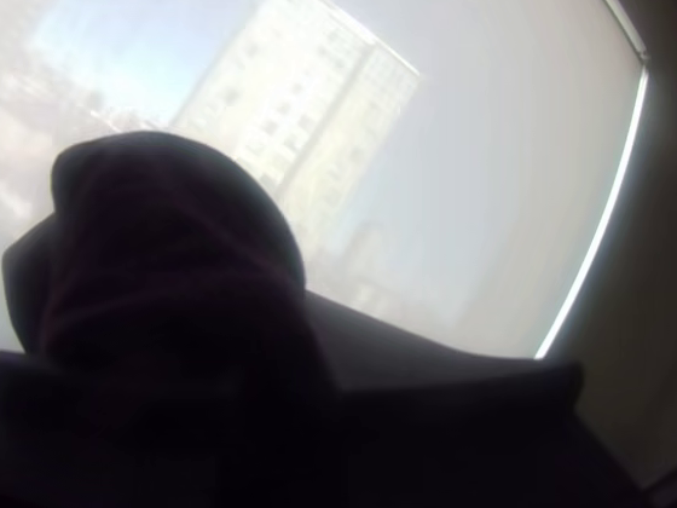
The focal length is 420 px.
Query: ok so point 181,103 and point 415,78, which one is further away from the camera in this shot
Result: point 415,78
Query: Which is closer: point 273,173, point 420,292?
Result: point 273,173
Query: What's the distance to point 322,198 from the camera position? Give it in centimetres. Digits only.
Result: 50.0
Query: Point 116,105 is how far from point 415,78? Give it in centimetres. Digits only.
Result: 37.4
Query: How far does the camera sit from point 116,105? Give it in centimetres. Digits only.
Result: 39.3
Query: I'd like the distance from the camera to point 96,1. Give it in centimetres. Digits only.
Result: 35.2
